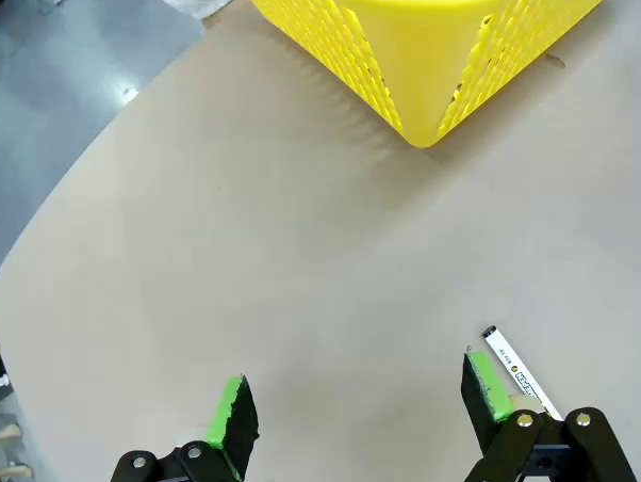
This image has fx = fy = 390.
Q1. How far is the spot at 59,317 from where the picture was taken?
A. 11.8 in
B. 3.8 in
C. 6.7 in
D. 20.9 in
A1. A. 11.8 in

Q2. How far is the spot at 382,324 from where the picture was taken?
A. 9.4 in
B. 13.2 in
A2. A. 9.4 in

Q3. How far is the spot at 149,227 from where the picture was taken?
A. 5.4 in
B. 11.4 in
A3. B. 11.4 in

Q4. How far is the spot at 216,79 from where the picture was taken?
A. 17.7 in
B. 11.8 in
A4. B. 11.8 in

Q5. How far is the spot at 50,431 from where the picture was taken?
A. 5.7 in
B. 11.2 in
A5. B. 11.2 in

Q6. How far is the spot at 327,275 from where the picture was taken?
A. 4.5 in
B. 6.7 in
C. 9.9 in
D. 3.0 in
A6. C. 9.9 in

